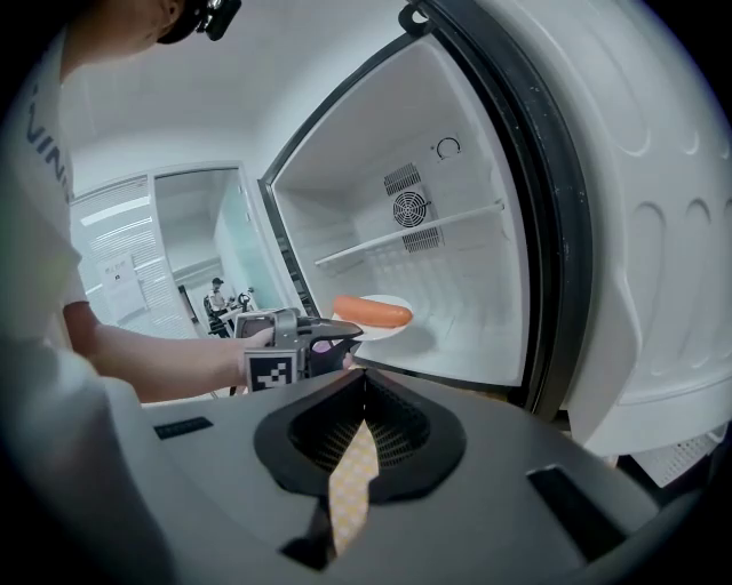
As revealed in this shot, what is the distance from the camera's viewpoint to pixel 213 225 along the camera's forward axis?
2259 millimetres

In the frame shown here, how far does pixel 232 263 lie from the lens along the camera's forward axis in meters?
2.204

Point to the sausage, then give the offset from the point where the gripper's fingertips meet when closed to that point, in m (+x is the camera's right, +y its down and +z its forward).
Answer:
(368, 310), offset (0.010, -0.019, 0.190)

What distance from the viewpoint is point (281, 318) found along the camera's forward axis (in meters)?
0.213

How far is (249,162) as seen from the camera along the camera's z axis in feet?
4.313

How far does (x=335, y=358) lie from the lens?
22.2 centimetres

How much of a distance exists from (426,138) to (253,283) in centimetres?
224.4

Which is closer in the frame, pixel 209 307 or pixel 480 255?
pixel 480 255

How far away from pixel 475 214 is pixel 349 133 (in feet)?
0.692

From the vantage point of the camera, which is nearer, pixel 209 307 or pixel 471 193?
pixel 471 193

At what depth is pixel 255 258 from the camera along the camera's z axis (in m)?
1.602

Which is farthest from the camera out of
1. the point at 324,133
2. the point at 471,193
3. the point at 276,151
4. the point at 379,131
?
the point at 276,151

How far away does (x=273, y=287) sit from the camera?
157.7 cm

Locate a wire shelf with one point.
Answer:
(452, 218)

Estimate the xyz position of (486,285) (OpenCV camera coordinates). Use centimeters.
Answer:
(23.6, -1.1, 30.3)

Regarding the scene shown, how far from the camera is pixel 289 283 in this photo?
64.19 inches

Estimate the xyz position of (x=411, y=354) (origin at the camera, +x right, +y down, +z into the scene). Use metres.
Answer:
(0.076, 0.111, 0.285)

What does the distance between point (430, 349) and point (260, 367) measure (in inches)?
9.93

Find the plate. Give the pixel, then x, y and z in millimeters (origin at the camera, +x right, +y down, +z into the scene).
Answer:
(379, 333), at (20, 70, 279)

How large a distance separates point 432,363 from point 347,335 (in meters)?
0.139
